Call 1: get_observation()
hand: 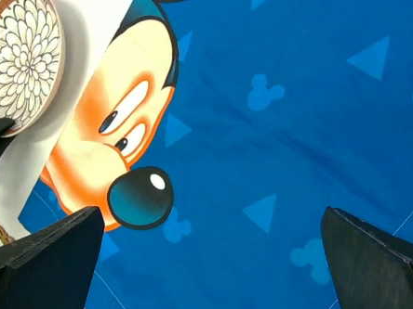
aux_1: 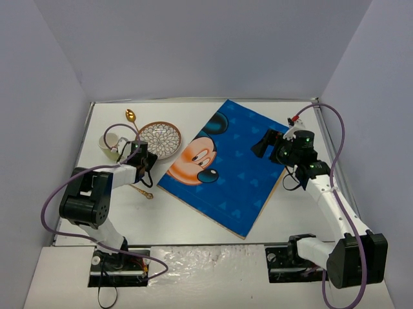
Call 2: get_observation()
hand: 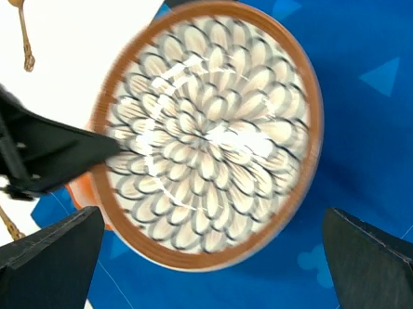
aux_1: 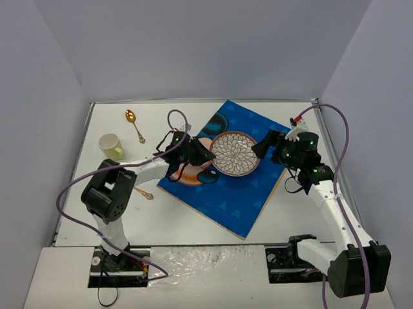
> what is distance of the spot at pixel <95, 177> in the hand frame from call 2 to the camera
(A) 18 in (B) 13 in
(B)
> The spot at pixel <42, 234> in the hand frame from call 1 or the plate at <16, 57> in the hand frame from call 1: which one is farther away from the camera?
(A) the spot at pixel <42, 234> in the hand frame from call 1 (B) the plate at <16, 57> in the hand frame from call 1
(B)
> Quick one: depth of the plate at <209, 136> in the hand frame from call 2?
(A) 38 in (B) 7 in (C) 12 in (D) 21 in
(C)
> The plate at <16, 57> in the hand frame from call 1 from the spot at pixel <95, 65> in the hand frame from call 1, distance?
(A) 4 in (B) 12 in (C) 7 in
(C)
